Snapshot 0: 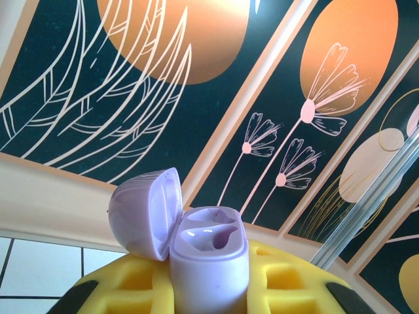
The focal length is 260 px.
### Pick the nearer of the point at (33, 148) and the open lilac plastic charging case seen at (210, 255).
open lilac plastic charging case seen at (210, 255)

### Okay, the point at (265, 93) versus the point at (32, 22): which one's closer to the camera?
point at (32, 22)

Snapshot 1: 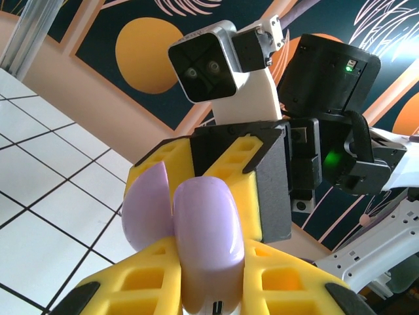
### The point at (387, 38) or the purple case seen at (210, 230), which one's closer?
purple case seen at (210, 230)

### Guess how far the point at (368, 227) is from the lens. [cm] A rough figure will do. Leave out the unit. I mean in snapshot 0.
81

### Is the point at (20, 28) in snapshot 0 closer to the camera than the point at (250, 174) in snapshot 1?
no

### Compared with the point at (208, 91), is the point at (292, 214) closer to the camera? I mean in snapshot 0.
no

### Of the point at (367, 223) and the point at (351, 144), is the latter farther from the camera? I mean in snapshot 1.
no

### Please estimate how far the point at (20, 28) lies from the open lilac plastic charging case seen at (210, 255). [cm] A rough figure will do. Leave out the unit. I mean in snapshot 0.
38

